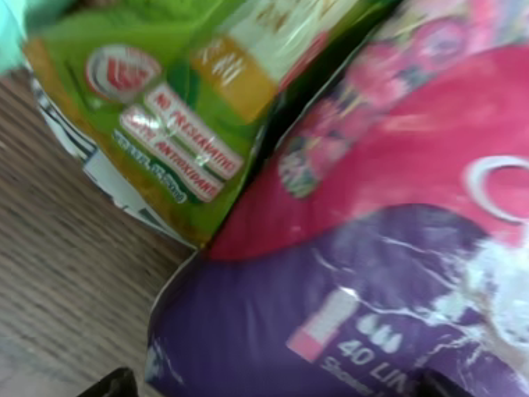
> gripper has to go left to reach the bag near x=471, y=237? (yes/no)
no
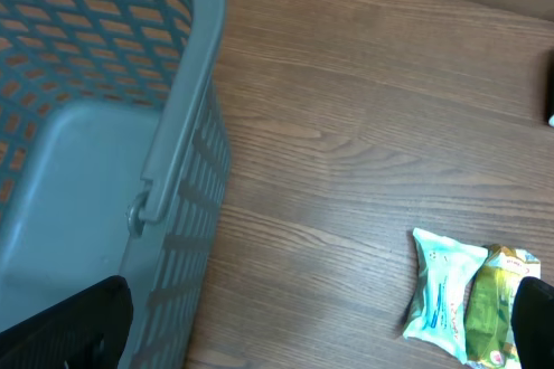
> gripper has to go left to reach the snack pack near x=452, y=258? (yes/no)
no
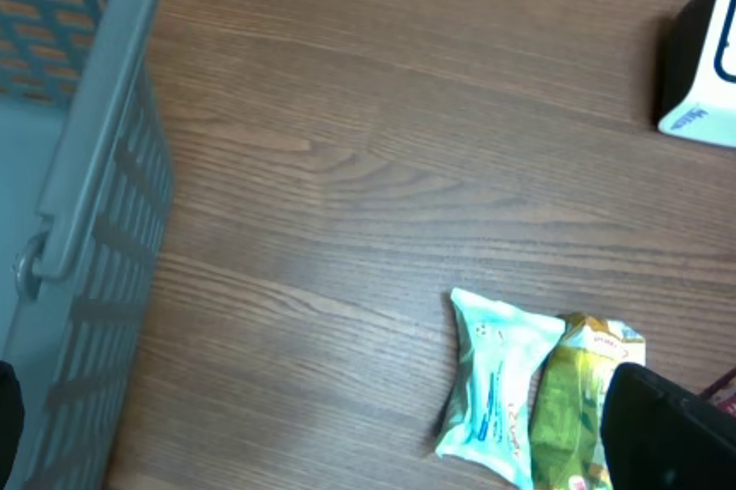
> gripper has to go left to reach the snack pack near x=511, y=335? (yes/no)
no
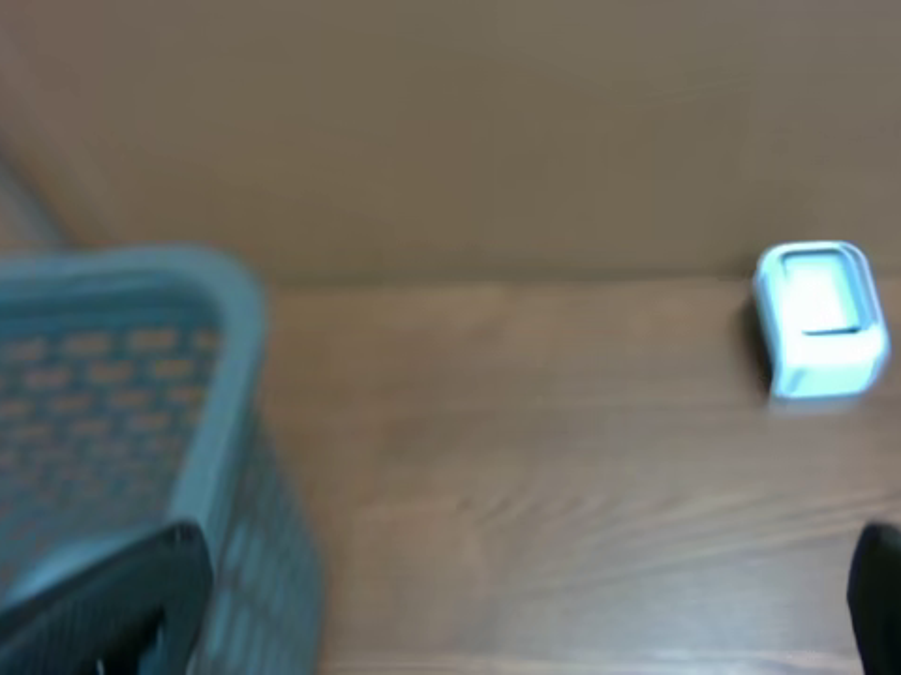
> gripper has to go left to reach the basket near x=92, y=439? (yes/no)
yes
